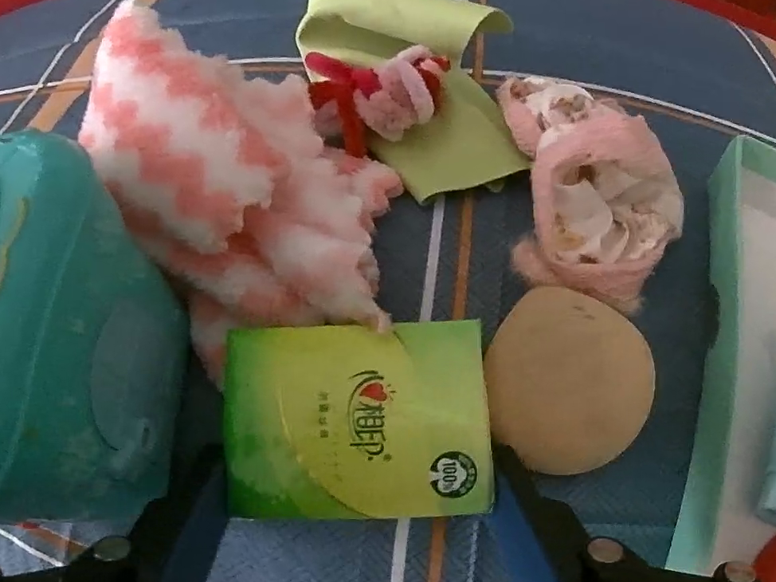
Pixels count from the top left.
Q1. Where would you grab the tan round puff, its left or right side, to pull it out toward the nearest side edge of the image?
A1. right

Q2. Which way should I push the tan round puff to get it farther from the green tissue pack: left or right, from the camera's view?
A2. right

Q3. In standard image coordinates, where y grows downward, which of the pink-red chenille knot or the tan round puff has the larger y value?
A3. the tan round puff

Q4. Taking the top-left corner as the origin, which would have the minimum y pixel coordinate, the pink-red chenille knot or the green tissue pack?
A4. the pink-red chenille knot

